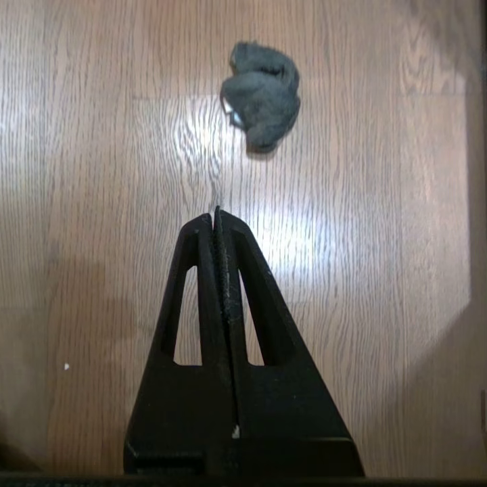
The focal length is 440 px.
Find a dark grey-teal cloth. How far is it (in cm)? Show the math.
Location: (260, 92)
Edge pixels: (221, 88), (298, 109)
Apparent span = √((298 - 221)² + (109 - 88)²) = 80 px
Real span ≈ 11.2 cm
Distance = focal length × real span / apparent span = 440 × 11.2 / 80 = 61.6 cm
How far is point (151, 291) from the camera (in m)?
0.618
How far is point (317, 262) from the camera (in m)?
0.614
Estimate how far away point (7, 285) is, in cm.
62.1
